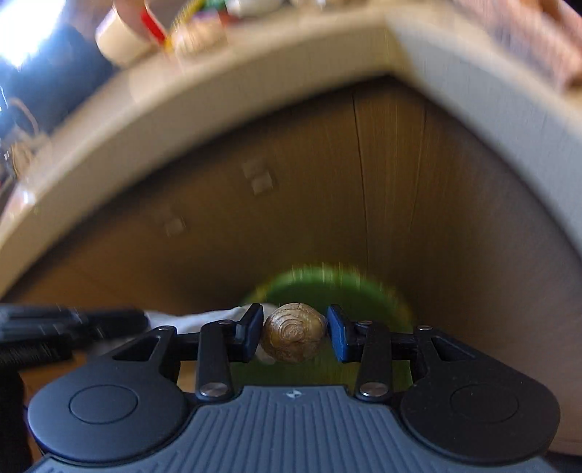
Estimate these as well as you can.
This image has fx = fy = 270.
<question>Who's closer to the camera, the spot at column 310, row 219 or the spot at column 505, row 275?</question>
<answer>spot at column 505, row 275</answer>
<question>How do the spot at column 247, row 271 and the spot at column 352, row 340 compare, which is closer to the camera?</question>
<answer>spot at column 352, row 340</answer>
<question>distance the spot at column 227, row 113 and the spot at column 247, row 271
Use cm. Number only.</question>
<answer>25.5</answer>
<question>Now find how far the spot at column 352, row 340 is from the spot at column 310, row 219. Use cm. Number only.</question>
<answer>27.3</answer>
